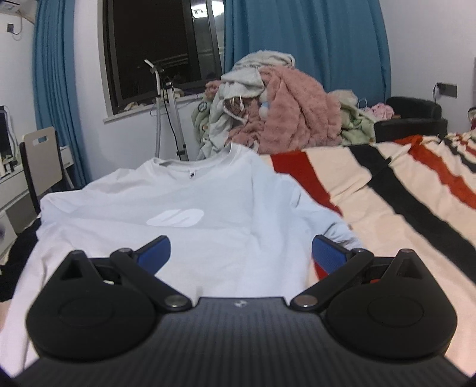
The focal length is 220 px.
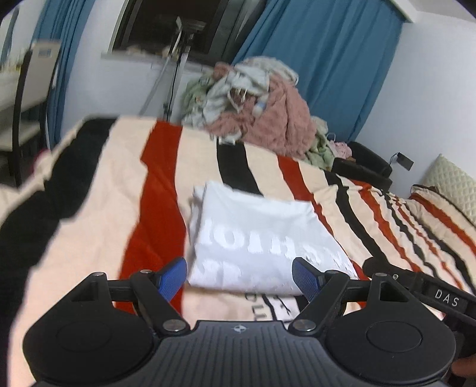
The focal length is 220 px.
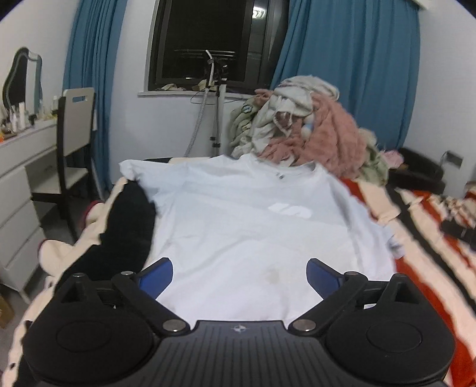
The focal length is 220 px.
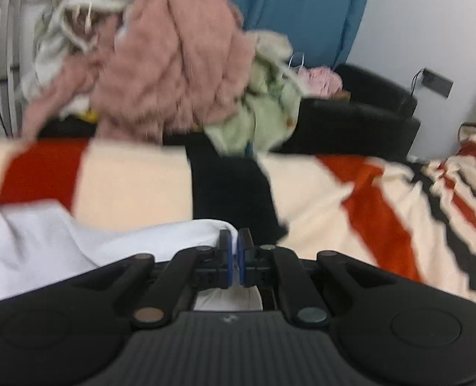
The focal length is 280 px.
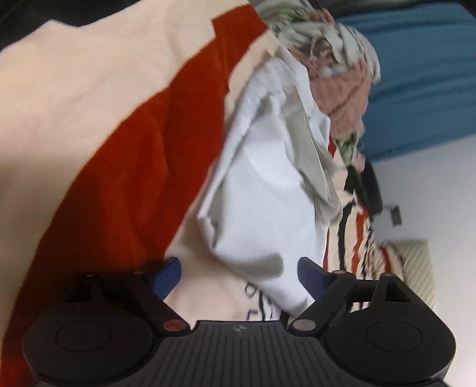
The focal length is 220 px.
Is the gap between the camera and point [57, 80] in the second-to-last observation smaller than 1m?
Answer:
Yes.
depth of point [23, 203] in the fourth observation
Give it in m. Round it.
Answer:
0.20
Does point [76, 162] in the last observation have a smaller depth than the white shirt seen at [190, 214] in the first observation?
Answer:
Yes.
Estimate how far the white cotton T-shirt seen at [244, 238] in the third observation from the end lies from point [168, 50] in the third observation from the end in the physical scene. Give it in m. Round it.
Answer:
1.80
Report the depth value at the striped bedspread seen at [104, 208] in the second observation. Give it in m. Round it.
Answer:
0.28
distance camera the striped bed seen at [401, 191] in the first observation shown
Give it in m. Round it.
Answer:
0.37
